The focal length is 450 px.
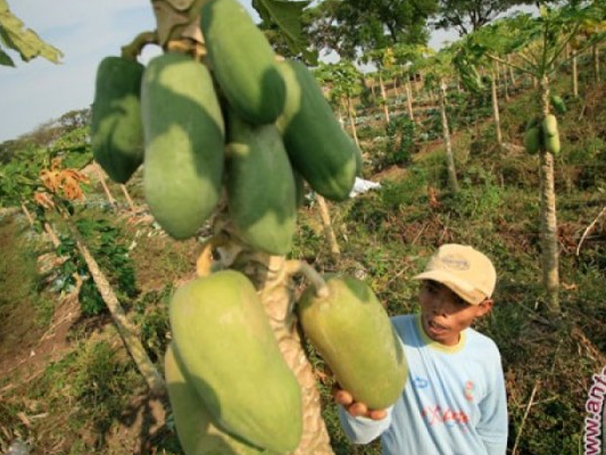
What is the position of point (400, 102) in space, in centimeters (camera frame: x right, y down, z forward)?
(571, -725, 2588)

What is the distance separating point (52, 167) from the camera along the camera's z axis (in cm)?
647

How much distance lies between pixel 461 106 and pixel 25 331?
16385mm

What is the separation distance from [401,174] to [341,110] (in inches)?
144

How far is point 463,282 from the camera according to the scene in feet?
6.45

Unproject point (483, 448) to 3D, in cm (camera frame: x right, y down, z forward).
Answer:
(85, 104, 207)

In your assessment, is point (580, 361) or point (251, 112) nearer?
point (251, 112)

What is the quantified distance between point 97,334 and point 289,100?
808cm

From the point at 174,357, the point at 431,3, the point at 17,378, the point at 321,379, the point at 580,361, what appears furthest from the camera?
the point at 431,3

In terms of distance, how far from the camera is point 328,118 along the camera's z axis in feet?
3.31

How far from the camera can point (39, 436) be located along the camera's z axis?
602 cm

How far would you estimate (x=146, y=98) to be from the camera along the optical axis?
917mm

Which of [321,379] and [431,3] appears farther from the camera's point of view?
[431,3]

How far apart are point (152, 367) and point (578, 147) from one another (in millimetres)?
8792

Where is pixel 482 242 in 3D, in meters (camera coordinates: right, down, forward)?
(2.77, 0.24, 6.75)

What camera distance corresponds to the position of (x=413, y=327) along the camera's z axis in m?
2.14

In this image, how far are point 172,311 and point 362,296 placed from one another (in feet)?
1.38

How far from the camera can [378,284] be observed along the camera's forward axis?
5.92 meters

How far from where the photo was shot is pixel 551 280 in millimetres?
4662

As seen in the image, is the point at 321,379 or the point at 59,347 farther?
the point at 59,347

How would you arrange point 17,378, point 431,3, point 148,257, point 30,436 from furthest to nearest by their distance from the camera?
point 431,3, point 148,257, point 17,378, point 30,436

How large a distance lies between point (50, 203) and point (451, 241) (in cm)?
601

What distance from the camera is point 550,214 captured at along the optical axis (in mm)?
4466
